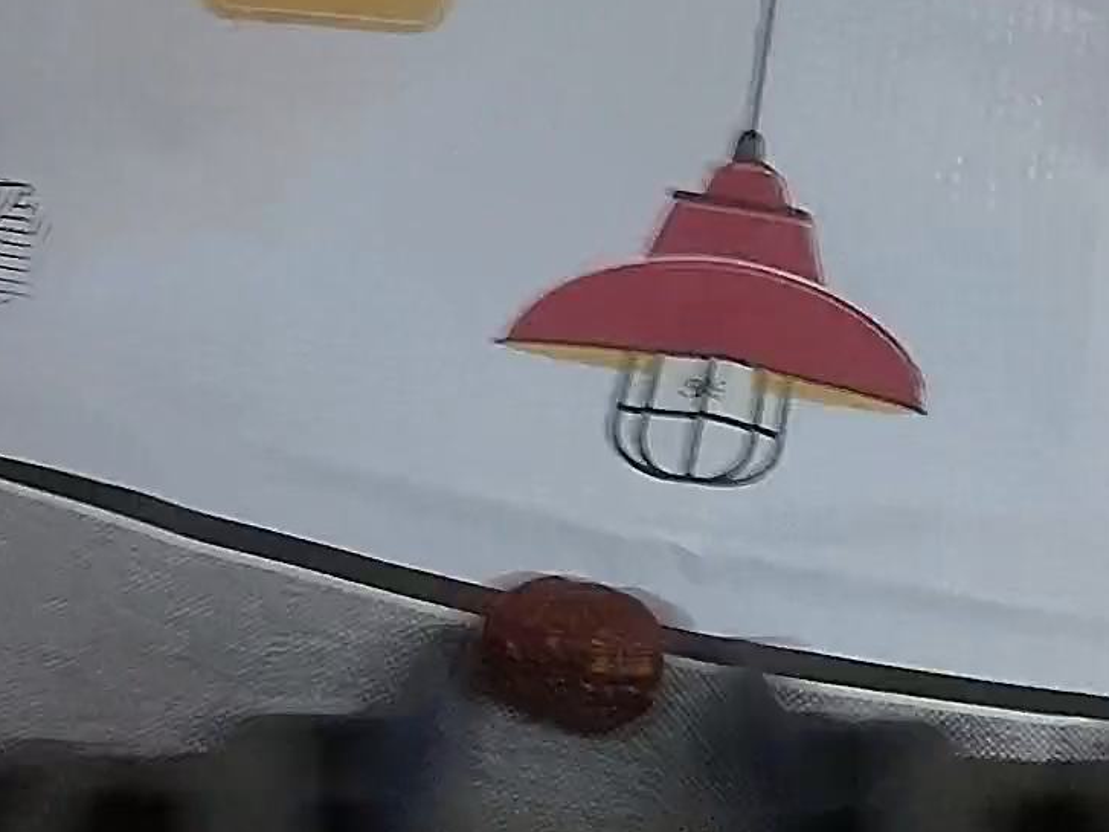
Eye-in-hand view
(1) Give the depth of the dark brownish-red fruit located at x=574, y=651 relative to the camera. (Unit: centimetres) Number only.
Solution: 15.8
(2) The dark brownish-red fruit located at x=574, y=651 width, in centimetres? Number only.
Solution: 2.7
